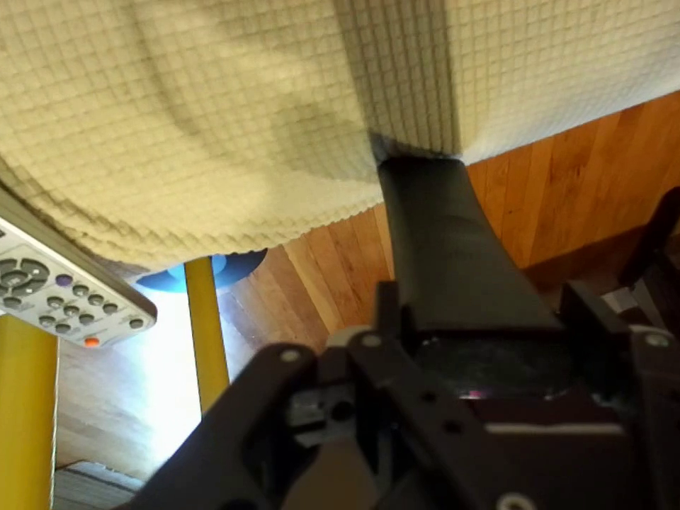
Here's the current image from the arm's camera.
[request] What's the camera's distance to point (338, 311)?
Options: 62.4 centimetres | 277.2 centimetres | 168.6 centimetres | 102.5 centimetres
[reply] 168.6 centimetres
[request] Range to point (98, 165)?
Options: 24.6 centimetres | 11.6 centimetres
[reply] 24.6 centimetres
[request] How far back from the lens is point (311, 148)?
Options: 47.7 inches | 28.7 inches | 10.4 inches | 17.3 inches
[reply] 10.4 inches
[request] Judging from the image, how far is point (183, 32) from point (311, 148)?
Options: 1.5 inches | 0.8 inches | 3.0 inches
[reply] 3.0 inches
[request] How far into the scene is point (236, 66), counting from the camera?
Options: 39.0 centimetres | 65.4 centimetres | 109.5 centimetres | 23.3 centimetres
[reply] 23.3 centimetres
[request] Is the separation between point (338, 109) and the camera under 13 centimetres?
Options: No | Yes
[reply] No
